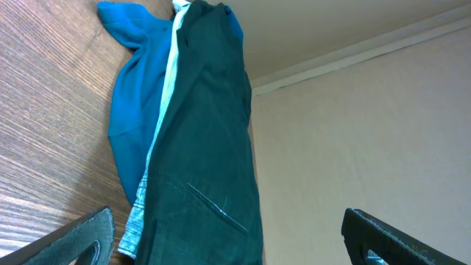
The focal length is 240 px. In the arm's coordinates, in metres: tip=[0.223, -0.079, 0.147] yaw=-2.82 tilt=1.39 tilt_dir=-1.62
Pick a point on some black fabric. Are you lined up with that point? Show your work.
Black fabric: at (202, 121)
Where the gripper would land if lowered straight down: (7, 262)
Gap right in the picture ~ 0.092 m
Gap up in the picture ~ 0.174 m
Picture right, in the arm's axes = (cos(yaw), sin(yaw)) = (cos(-2.82), sin(-2.82)) = (-0.949, -0.316)
Picture up, in the arm's axes = (-sin(yaw), cos(yaw)) = (0.316, -0.949)
Move = gap right * picture right + gap up * picture up = 0.092 * (-0.949, -0.316) + 0.174 * (0.316, -0.949) = (-0.032, -0.194) m
New position = tip + move = (0.223, -0.079) + (-0.032, -0.194) = (0.191, -0.273) m
Length of the move = sqrt((-0.032)**2 + (-0.194)**2) = 0.197 m
Lined up (within 0.02 m)? 0.197 >= 0.02, so no
